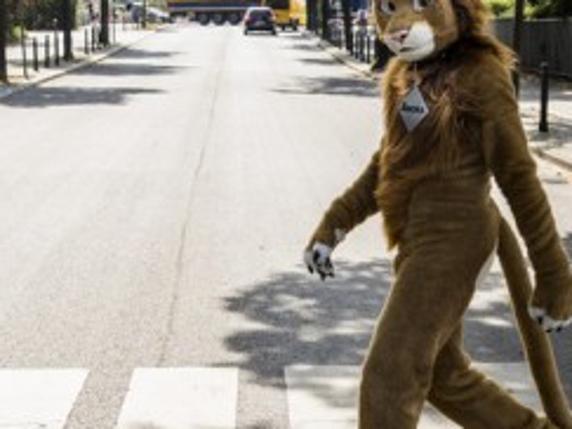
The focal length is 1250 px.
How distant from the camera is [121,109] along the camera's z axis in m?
23.5

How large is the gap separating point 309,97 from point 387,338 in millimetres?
23241

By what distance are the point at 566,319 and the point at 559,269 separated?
0.16m

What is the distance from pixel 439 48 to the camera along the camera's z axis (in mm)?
4082

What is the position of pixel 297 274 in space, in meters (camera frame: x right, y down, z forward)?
(0.08, 0.43, 8.84)

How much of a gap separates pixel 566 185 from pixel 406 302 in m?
10.4

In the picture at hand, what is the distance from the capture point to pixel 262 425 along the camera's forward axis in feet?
18.0

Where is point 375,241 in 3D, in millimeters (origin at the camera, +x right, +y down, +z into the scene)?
(728, 221, 10141)

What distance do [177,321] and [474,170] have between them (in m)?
3.78

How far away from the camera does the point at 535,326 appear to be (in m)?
4.39

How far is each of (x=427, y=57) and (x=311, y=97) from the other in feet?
75.6

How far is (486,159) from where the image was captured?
3.95 meters

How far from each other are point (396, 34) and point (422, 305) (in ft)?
2.90

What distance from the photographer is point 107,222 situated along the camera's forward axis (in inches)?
432

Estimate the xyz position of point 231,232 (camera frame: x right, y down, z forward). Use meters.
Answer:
(-0.45, 0.15, 10.54)

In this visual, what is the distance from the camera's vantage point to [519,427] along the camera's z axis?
4.28 m

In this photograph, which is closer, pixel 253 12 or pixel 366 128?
pixel 366 128

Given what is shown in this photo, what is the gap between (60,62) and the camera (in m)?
41.0

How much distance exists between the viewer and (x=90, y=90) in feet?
95.2
